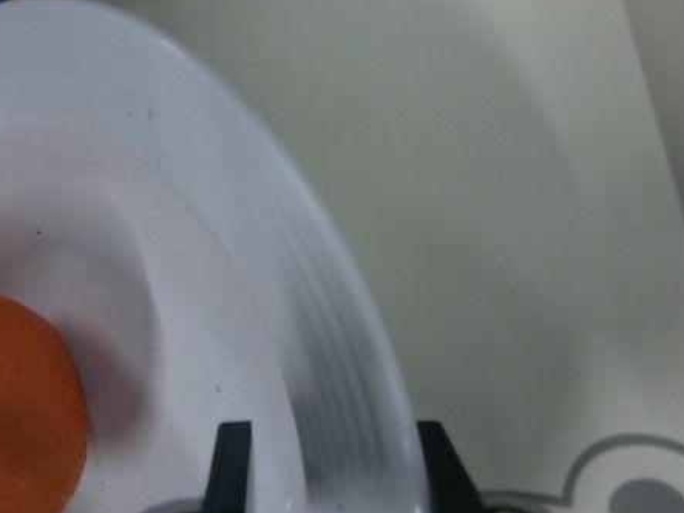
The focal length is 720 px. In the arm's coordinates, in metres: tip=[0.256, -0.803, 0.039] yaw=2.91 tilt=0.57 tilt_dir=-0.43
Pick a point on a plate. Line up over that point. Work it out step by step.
Plate: at (71, 169)
Spot straight below the gripper: (384, 428)
Error right in the picture ≈ -0.080 m
Error up in the picture ≈ 0.069 m
Picture right, in the arm's axes = (cos(yaw), sin(yaw)) = (cos(2.91), sin(2.91)) = (-0.973, 0.230)
Picture up, in the arm's axes = (-sin(yaw), cos(yaw)) = (-0.230, -0.973)
Move = error right × picture right + error up × picture up = -0.080 × (-0.973, 0.230) + 0.069 × (-0.230, -0.973) = (0.062, -0.086) m
New position = tip + move = (0.256, -0.803) + (0.062, -0.086) = (0.318, -0.889) m
Distance to move = √(0.062² + (-0.086)²) = 0.106 m
Already lined up (within 0.02 m)? 0.106 ≥ 0.02, so no
